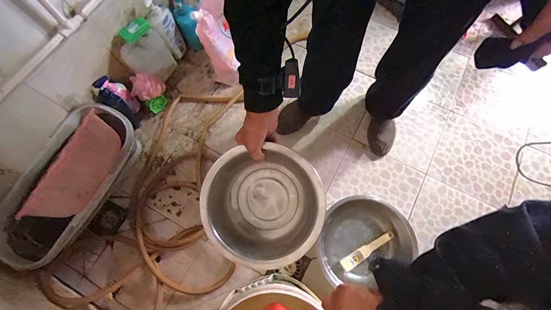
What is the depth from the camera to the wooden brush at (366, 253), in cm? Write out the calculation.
Edge pixels: (341, 268), (391, 230)
Actual size across the view ≈ 21.5 cm
Size in the image = √((391 − 341)² + (268 − 230)²) = 63 px
Focal length ≈ 260 px
Depth = focal length × actual size ÷ size in the image = 260 × 21.5 ÷ 63 = 88.7 cm
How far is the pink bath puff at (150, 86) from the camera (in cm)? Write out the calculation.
Edge pixels: (131, 86), (165, 86)
Actual size across the view ≈ 13.1 cm
Size in the image = 165 − 131 = 34 px
Depth = focal length × actual size ÷ size in the image = 260 × 13.1 ÷ 34 = 100.2 cm
